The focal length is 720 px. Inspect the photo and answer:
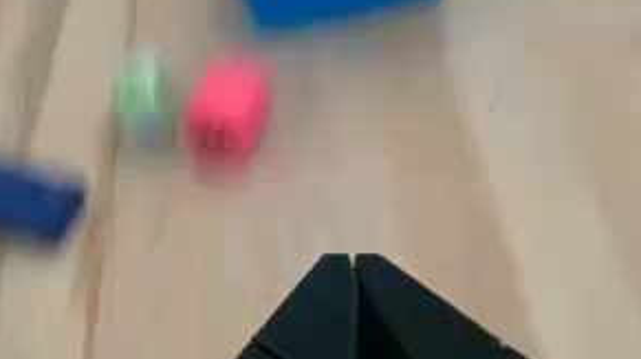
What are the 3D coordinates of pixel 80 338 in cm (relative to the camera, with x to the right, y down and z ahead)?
(-10.4, 6.8, 30.4)

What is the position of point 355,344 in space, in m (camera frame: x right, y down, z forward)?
(0.004, 0.018, 0.078)

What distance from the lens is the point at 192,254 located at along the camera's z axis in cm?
33.1

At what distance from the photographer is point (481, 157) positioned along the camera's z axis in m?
0.367

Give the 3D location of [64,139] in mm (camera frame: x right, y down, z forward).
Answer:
(-139, -22, 379)

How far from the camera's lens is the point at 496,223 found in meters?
0.340

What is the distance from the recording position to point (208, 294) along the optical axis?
31.7 centimetres

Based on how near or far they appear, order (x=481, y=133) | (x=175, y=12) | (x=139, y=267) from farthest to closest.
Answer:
1. (x=175, y=12)
2. (x=481, y=133)
3. (x=139, y=267)

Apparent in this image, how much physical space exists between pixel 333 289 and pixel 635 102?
1.135 feet

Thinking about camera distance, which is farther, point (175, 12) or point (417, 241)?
point (175, 12)

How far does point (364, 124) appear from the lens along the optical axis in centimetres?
38.3

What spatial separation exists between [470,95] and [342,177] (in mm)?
91

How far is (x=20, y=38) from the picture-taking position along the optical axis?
43.7cm

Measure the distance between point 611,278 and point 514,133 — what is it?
0.301ft

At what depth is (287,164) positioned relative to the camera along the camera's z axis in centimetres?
36.5

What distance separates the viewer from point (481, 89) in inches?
15.71

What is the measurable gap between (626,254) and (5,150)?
313 millimetres

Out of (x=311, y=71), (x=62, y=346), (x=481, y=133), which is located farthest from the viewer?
(x=311, y=71)

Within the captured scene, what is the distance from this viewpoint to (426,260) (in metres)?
0.327

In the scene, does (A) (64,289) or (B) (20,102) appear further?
(B) (20,102)

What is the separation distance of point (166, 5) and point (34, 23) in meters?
0.086

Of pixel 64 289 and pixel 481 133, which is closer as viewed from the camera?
pixel 64 289

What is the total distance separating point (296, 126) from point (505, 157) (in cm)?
10.9
